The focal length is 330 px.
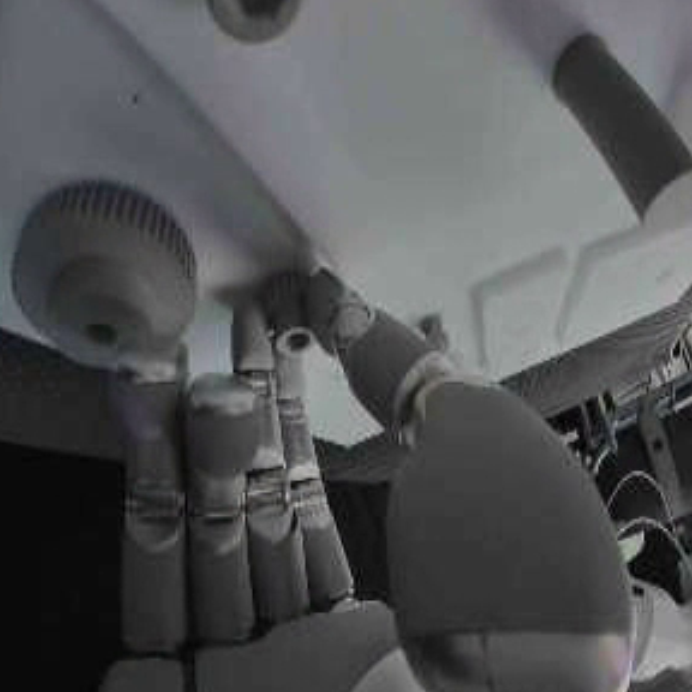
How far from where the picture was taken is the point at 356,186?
0.087 m

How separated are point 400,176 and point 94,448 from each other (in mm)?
249

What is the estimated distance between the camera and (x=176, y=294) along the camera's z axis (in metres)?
0.091

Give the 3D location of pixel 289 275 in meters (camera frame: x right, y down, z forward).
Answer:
(-0.021, -0.022, 0.120)

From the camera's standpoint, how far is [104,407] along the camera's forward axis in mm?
161

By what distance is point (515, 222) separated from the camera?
118mm

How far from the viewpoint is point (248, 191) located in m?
0.090

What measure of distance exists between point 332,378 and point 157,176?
14.4cm

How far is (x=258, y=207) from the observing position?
9.6 cm

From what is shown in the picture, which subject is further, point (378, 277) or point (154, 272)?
point (378, 277)

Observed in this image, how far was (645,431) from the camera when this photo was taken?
34.52 inches

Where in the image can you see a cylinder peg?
[625,121]

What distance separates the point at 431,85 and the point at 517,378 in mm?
304

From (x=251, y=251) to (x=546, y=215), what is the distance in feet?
0.377

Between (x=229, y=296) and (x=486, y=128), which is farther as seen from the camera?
(x=229, y=296)

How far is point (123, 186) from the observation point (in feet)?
0.246

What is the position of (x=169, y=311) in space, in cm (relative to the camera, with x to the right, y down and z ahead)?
(-5.4, -1.0, 9.2)

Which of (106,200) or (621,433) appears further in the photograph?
(621,433)
